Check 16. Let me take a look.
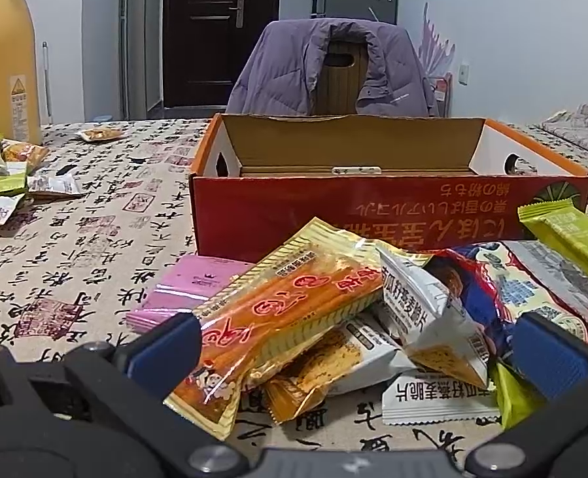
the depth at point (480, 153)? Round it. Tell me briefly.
The camera is 56 cm from point (480, 153).
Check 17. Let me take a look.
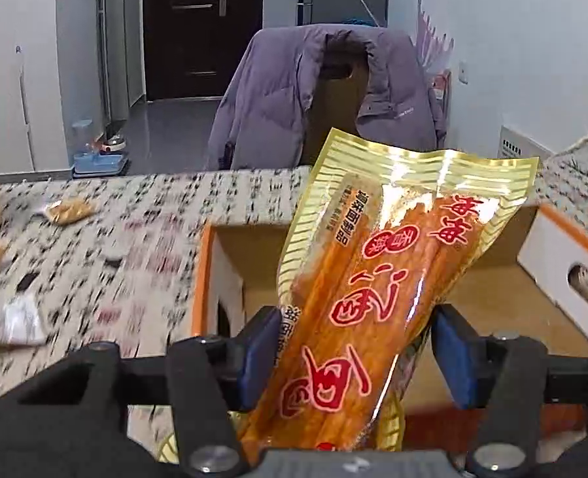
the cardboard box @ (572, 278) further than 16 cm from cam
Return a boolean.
true
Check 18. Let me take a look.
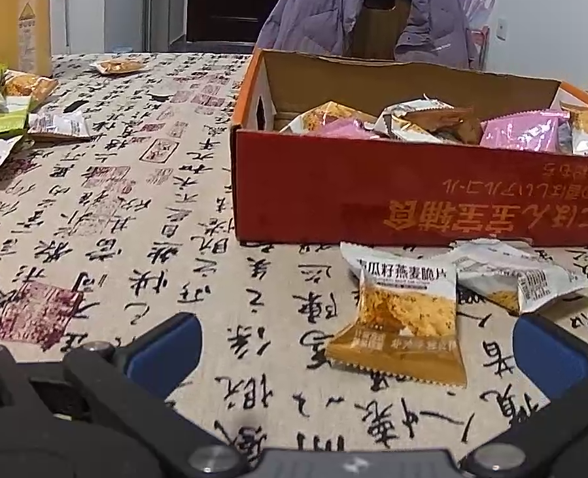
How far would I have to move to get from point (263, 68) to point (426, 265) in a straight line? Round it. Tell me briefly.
Approximately 26 cm.
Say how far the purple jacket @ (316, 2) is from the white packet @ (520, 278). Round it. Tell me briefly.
About 116 cm, straight-line.
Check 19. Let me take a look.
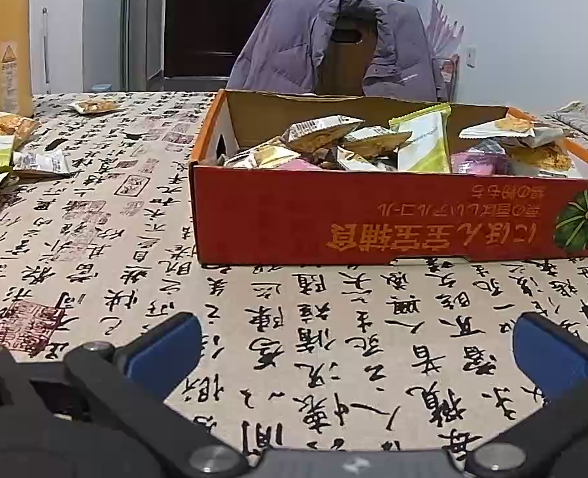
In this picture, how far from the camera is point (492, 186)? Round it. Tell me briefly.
I'd estimate 30 cm.
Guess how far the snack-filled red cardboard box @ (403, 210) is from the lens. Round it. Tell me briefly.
That's 31 cm.
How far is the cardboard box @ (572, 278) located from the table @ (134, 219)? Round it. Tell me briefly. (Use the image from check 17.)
Approximately 50 cm.
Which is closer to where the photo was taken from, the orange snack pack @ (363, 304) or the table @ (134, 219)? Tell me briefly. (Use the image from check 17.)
The orange snack pack is nearer the lens.
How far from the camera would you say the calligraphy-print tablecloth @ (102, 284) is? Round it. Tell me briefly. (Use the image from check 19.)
Around 30 cm.
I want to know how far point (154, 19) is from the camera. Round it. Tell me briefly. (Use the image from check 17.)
Close to 426 cm.
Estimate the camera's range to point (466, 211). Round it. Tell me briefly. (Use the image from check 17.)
Maybe 17 cm.
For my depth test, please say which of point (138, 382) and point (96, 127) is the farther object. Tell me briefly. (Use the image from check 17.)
Point (96, 127), I'd say.
